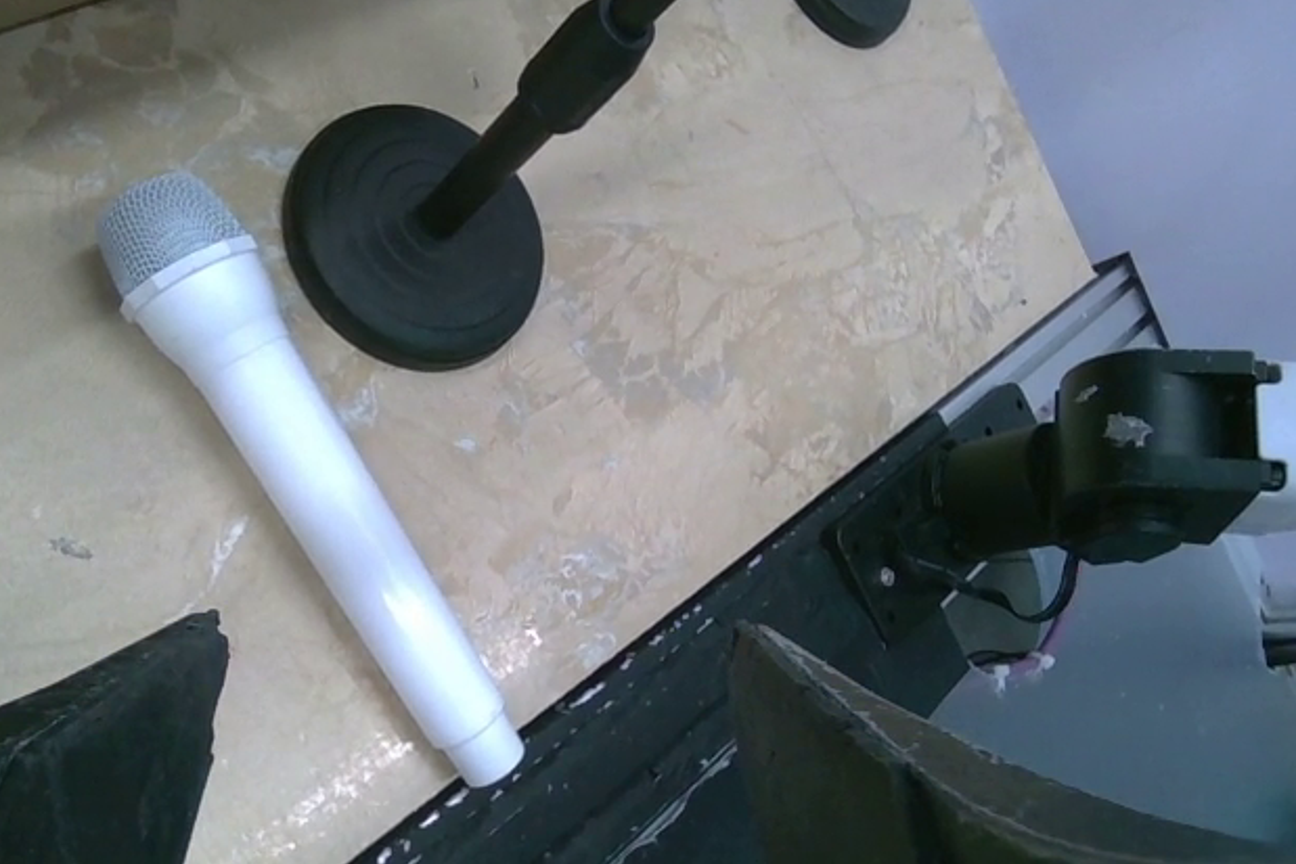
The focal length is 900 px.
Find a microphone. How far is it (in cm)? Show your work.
Pixel: (176, 247)
Opposite edges: (127, 191), (523, 744)
Size in the image = √((523 - 127)² + (744 - 191)²) = 680 px
Real size ≈ 22.8 cm
Depth = focal length · real size / size in the image = 900 · 22.8 / 680 = 30.2 cm
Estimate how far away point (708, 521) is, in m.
0.421
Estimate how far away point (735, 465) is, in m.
0.436
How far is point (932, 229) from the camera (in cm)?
55.0
